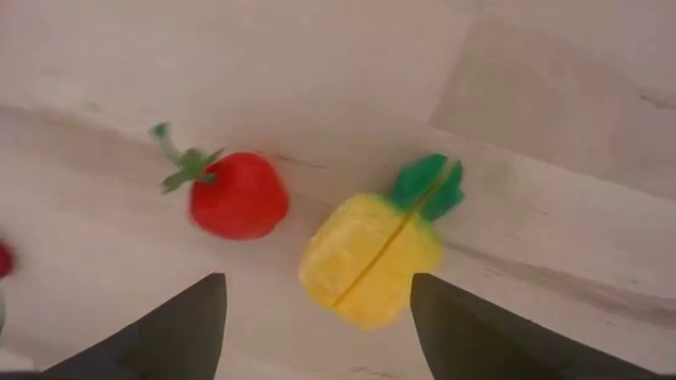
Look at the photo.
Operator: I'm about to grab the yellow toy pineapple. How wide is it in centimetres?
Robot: 4.2
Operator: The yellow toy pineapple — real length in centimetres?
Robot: 7.6
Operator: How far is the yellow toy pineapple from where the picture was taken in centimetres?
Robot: 14.3
